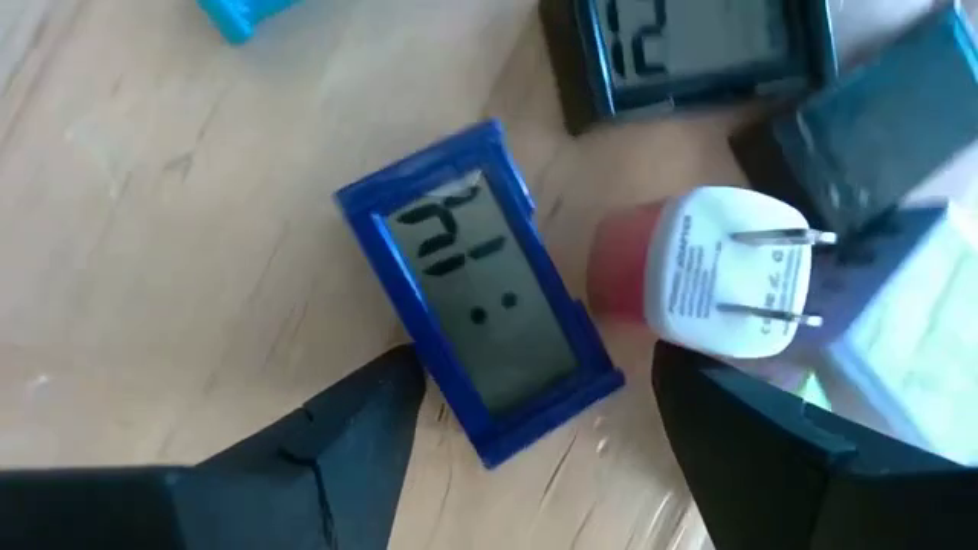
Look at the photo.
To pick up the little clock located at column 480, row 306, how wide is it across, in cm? 3.0 cm
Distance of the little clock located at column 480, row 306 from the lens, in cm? 9.4 cm
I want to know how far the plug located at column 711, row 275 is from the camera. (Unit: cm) 8.2 cm
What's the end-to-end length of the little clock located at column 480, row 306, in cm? 5.9 cm
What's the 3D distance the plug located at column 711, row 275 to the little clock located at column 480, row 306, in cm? 4.1 cm
